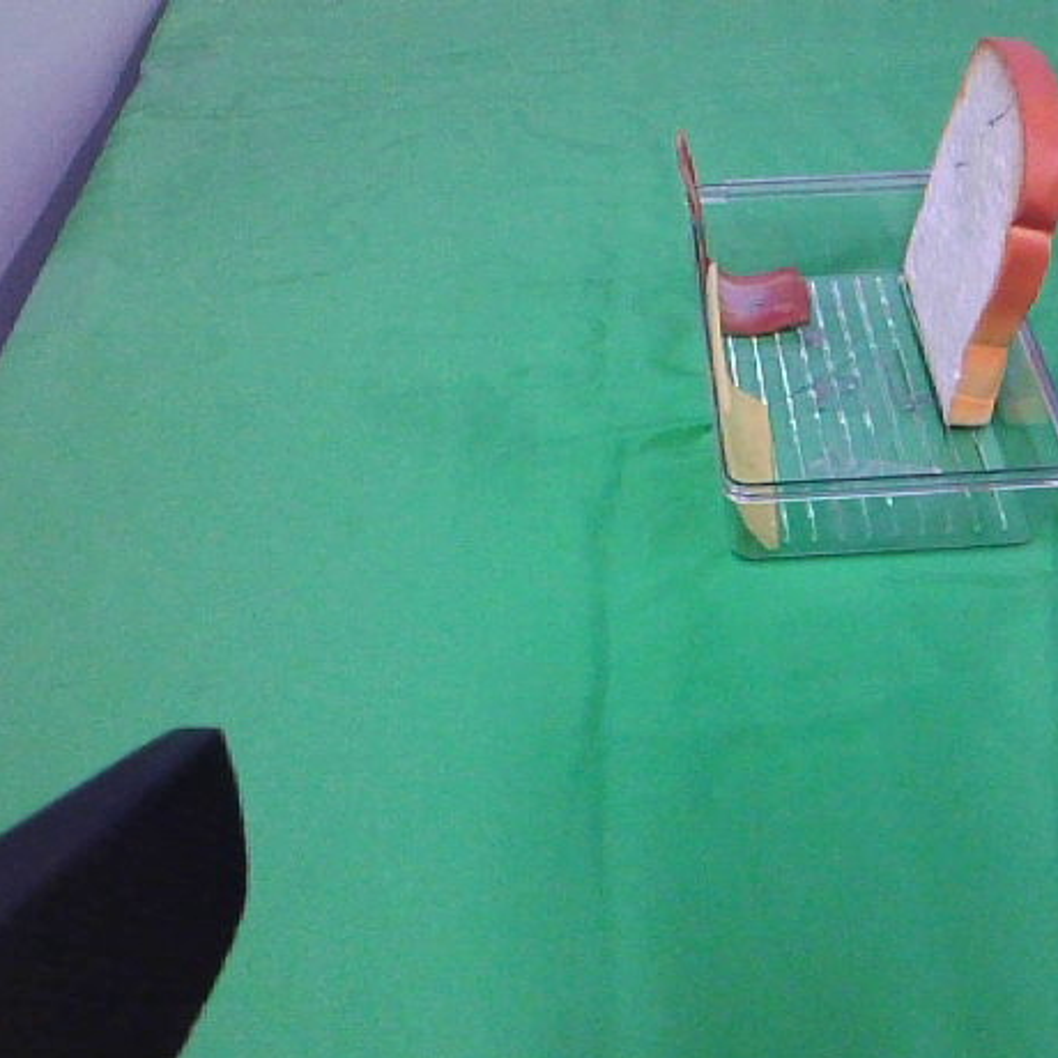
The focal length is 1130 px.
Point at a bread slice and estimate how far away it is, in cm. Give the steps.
Position in the image: (978, 254)
Edge pixels: (936, 387), (1041, 54)
Size in pixels = sqrt((1041 - 936)^2 + (387 - 54)^2) = 349 px
Actual size: about 13.8 cm
Distance = focal length * actual size / size in pixels = 1130 * 13.8 / 349 = 44.7 cm
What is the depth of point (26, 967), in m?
0.084
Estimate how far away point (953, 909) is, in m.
0.358
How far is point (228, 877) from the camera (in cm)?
11.8
